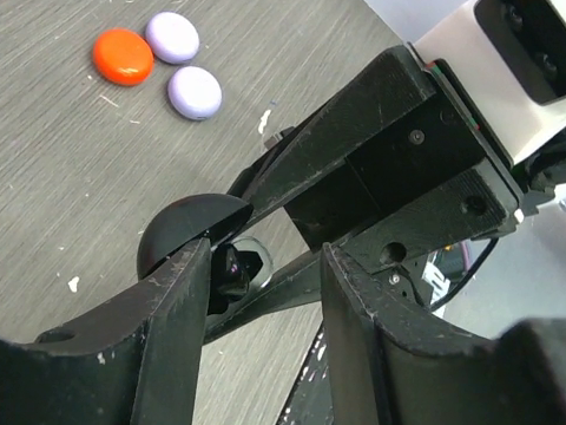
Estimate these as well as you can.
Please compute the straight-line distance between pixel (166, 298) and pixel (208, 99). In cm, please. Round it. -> 33 cm
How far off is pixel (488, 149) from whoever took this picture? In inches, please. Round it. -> 6 in
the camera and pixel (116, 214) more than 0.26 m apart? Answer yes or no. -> Yes
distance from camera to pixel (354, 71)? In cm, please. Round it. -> 56 cm
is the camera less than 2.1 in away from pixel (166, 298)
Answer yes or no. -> No
